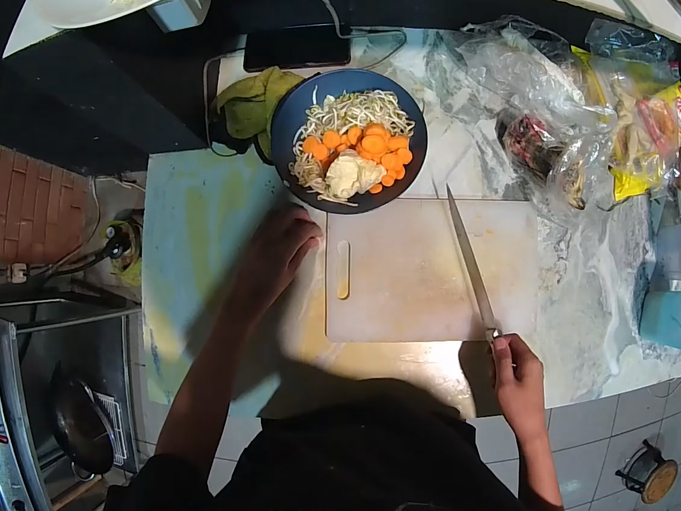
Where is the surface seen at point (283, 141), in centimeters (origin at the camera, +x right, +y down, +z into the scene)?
(-7.6, -15.0, 47.1)

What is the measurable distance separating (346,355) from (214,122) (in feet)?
1.226

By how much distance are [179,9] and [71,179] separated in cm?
129.8

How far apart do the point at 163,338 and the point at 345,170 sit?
363 mm

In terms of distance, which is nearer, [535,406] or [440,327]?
[535,406]

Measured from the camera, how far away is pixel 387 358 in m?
0.485

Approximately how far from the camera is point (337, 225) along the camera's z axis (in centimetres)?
49.6

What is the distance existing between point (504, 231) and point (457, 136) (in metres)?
0.150

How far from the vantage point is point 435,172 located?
490 mm

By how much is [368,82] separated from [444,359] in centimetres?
38.9

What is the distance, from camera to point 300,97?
18.29 inches

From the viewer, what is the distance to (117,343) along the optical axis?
50.00 inches

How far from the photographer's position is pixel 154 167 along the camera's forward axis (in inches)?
20.36

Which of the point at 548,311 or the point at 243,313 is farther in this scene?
the point at 548,311

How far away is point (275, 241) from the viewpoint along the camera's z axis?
445 millimetres

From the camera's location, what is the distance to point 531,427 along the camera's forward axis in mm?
343

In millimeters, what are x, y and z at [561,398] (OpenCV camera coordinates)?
(342, 225, 470)

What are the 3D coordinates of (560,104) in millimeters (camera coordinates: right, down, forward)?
(319, -214, 435)

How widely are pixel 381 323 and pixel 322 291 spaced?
90mm

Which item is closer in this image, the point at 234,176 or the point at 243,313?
the point at 243,313

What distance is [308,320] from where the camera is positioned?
0.498 metres
